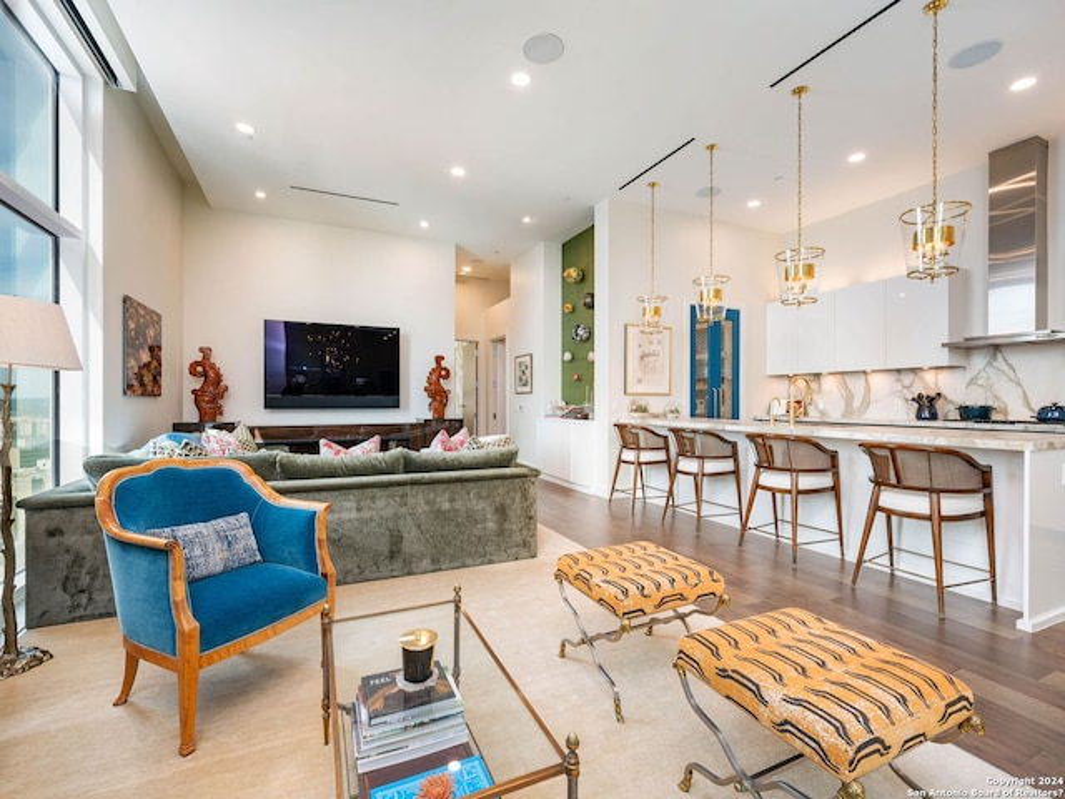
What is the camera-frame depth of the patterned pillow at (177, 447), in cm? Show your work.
Edge pixels: (149, 450), (206, 450)
Real size across the view ≈ 33.0 cm
Size in the image = 206 - 149 = 57 px
Focal length ≈ 480 px
Depth = focal length * real size / size in the image = 480 * 33.0 / 57 = 277.9 cm
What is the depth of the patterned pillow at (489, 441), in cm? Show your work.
Edge pixels: (464, 447), (514, 444)
Real size across the view ≈ 37.8 cm
Size in the image = sqrt((514 - 464)^2 + (447 - 444)^2) = 50 px
Depth = focal length * real size / size in the image = 480 * 37.8 / 50 = 362.9 cm
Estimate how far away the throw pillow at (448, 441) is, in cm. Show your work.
Edge pixels: (430, 443), (470, 437)
Real size across the view ≈ 30.5 cm
Size in the image = sqrt((470 - 430)^2 + (443 - 437)^2) = 40 px
Depth = focal length * real size / size in the image = 480 * 30.5 / 40 = 366.0 cm
